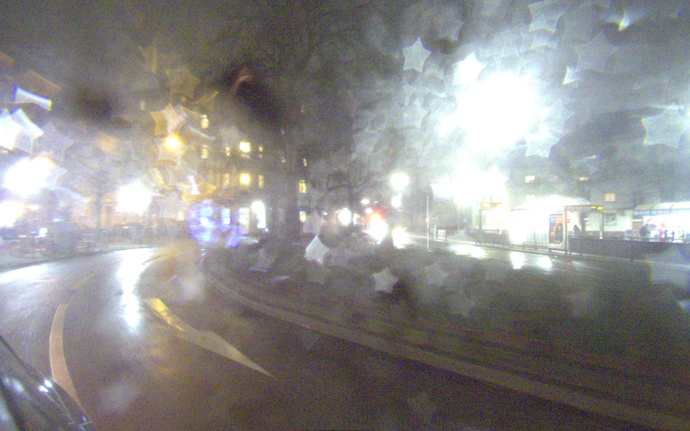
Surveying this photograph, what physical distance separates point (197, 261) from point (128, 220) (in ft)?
127

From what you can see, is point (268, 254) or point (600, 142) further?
point (600, 142)

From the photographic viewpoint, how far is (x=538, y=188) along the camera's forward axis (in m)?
53.9

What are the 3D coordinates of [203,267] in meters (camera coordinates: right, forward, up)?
(-4.58, 12.12, -1.75)

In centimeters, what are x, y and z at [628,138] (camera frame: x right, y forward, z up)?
(3912, 4858, 1003)

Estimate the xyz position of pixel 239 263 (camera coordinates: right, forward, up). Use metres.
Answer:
(-2.75, 9.88, -1.31)

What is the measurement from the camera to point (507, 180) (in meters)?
55.2

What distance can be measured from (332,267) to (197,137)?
4034cm

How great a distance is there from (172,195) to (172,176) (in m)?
2.24

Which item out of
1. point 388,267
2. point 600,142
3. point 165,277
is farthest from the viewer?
point 600,142

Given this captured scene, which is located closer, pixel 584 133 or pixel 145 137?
pixel 145 137

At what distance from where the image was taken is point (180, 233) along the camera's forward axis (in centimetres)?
4385

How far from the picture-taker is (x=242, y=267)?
9.24m

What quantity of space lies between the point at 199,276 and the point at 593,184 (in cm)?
5312

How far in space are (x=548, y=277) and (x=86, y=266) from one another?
14.1m

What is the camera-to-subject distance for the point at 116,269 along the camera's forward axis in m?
11.6

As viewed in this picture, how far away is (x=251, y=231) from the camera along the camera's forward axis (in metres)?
41.9

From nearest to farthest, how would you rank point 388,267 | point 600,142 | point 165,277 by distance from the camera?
point 388,267
point 165,277
point 600,142

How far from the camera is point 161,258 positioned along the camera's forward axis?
50.9 ft

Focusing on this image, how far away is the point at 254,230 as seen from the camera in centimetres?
4207

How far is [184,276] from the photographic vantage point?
1071cm

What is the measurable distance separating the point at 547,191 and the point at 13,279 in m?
59.3
